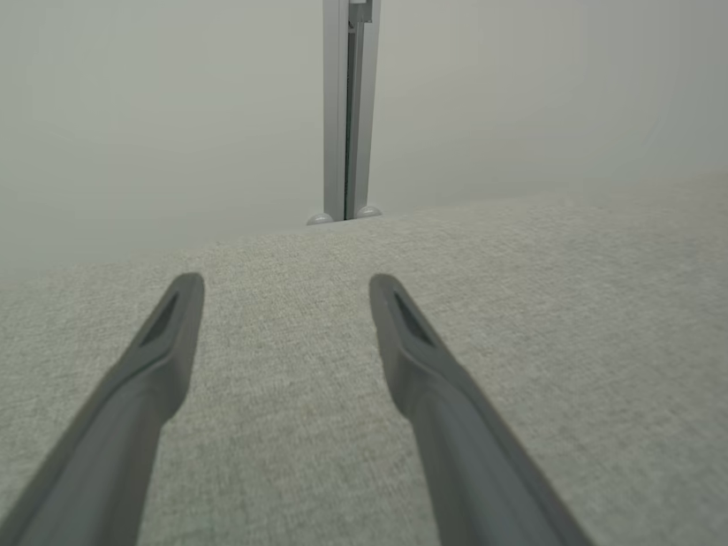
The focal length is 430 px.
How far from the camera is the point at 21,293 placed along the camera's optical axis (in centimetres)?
19.8

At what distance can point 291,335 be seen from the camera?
0.166m

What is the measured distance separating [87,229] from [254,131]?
0.781 ft

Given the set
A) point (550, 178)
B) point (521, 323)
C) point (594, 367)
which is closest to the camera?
point (594, 367)

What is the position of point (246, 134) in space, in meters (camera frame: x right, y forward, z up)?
(-0.140, 0.502, 0.169)

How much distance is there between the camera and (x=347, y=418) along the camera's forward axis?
0.431 feet

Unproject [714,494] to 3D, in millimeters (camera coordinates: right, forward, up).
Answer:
(86, 117, -54)

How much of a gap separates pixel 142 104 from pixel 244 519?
47.2 centimetres

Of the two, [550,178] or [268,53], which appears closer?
[268,53]

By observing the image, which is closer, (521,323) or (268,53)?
(521,323)

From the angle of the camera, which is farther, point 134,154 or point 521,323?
point 134,154

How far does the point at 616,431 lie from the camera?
0.132 meters

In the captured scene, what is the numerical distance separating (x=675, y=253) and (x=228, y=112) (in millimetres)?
436

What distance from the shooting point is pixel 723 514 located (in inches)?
4.41

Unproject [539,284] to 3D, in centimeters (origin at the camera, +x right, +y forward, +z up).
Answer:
(7.6, 20.3, -0.4)

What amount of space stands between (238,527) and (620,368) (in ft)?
0.423

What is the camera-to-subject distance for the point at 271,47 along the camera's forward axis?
46.6 centimetres

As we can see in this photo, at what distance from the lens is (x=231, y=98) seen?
1.560 ft

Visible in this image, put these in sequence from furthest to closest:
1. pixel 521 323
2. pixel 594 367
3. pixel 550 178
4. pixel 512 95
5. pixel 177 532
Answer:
pixel 550 178
pixel 512 95
pixel 521 323
pixel 594 367
pixel 177 532

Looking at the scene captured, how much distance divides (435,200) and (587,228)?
39.9 cm

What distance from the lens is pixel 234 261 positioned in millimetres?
226

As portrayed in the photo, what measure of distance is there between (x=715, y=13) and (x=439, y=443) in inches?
34.74

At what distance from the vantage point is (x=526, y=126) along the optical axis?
647mm
